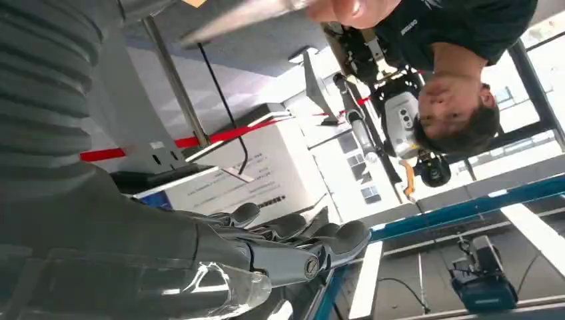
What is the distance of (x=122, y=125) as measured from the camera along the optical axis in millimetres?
1162

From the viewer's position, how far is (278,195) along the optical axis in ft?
19.607

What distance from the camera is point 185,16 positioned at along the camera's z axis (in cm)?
200.4

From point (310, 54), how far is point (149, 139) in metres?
3.072

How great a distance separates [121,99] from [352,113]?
1364mm

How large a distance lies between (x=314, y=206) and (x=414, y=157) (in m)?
4.321

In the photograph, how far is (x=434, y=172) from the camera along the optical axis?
190.2cm

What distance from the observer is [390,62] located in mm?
1824

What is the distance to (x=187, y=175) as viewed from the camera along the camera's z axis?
1269 millimetres

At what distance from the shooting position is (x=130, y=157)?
1.178 m

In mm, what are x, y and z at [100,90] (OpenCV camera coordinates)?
(-753, -295, 1176)

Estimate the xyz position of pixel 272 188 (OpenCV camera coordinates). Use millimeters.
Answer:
(-226, 543, 5965)

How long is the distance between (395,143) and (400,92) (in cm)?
34.1

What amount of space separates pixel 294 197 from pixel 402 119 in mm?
4387

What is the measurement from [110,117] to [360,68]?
4.752 feet

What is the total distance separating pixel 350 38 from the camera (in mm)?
1918

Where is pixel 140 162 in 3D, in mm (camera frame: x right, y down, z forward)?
(-581, 1, 1168)

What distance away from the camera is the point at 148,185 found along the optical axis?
1.078 meters
